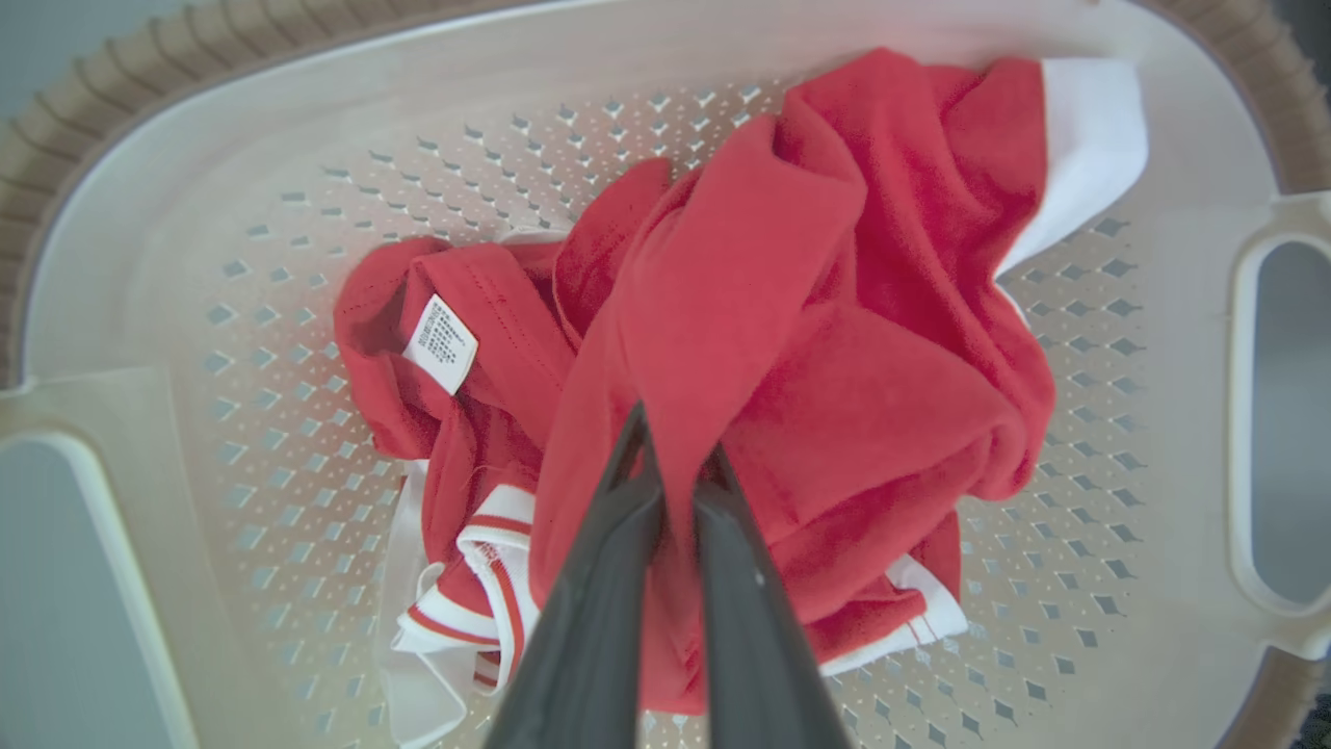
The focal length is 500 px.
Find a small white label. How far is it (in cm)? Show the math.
Position in the image: (442, 342)
Edges: (418, 322), (470, 368)
Apparent span = √((470 − 418)² + (368 − 322)²) = 69 px
Real span ≈ 2.6 cm
Distance from the camera = focal length × real span ÷ apparent span = 500 × 2.6 ÷ 69 = 18.8 cm
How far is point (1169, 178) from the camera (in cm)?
12.6
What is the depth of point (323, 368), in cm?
17.5
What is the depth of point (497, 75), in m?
0.107
